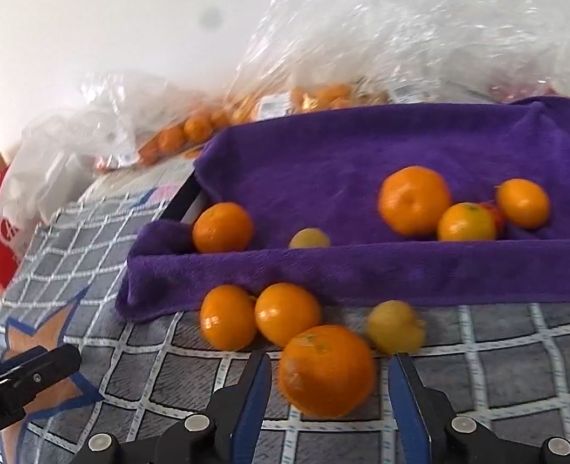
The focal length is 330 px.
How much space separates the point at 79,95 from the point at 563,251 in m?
0.484

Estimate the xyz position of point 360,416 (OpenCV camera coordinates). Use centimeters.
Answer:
(3.1, 7.9, 12.5)

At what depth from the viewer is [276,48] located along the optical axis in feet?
1.233

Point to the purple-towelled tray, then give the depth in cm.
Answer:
(376, 276), 15.4 cm

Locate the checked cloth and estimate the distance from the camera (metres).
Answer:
(510, 394), 0.108 metres

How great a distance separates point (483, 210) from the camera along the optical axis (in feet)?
0.510

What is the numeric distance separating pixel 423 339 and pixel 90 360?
0.208m

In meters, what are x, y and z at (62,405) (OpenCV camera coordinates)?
(-0.152, 0.105, 0.161)

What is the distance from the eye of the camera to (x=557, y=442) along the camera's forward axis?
0.157 ft

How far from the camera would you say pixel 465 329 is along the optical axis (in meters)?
0.143

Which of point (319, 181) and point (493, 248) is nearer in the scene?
point (493, 248)

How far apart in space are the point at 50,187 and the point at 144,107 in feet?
0.889

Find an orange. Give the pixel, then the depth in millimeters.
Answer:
(326, 369), 119 millimeters

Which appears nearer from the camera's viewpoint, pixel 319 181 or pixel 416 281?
pixel 416 281

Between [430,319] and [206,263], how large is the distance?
123 millimetres

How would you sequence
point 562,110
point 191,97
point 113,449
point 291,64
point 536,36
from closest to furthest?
1. point 113,449
2. point 536,36
3. point 562,110
4. point 291,64
5. point 191,97

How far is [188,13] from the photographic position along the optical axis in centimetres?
42.1

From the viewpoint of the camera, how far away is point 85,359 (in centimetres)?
18.9

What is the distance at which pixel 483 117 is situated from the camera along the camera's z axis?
0.870 feet

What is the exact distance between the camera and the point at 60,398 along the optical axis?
0.166 metres
